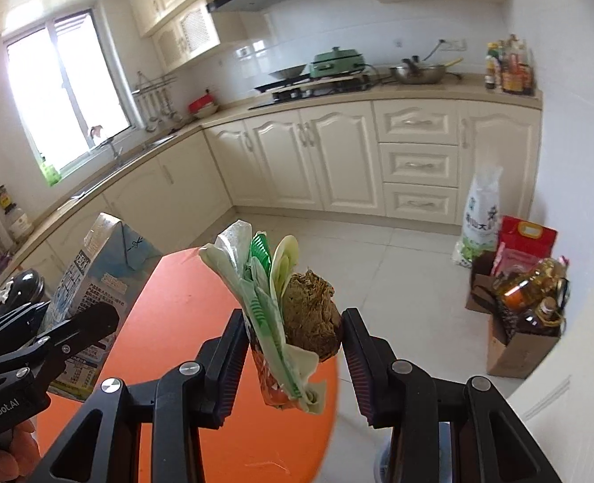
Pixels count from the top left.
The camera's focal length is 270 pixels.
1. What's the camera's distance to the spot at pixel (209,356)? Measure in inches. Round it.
That's 3 in.
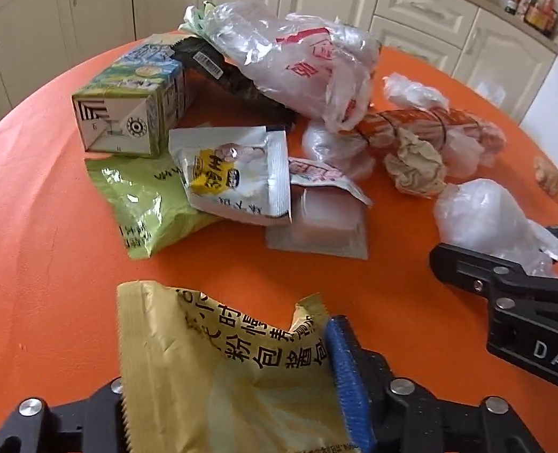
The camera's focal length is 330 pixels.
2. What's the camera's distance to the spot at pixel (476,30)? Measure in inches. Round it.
That's 39 in.
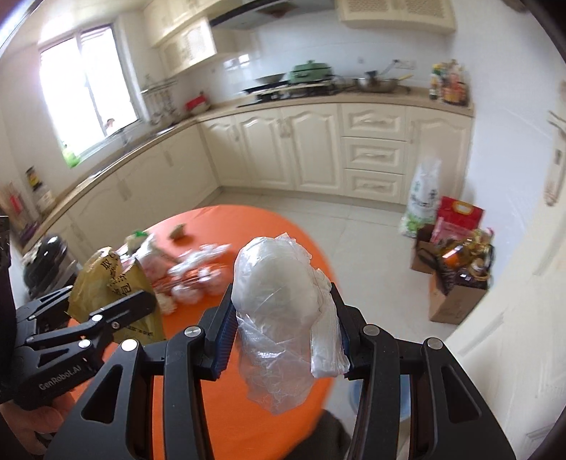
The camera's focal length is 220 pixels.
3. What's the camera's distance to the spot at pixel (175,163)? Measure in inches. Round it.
That's 58 in.
